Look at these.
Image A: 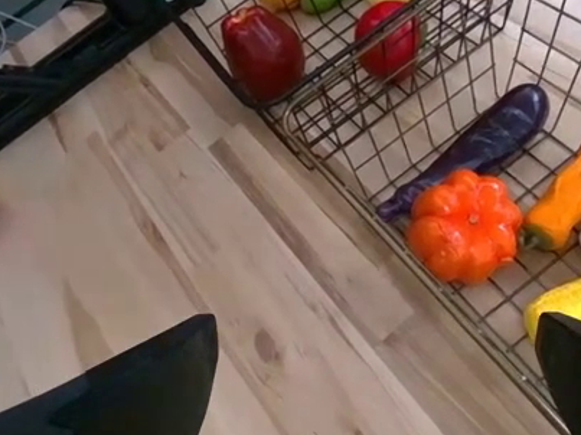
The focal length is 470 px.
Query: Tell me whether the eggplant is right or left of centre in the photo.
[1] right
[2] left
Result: [1] right
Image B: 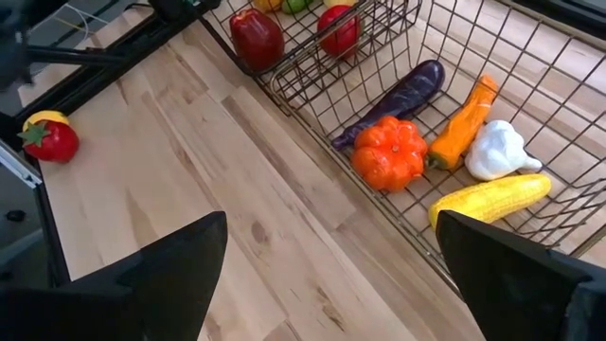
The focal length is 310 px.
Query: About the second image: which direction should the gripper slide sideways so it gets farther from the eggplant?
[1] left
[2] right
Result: [1] left
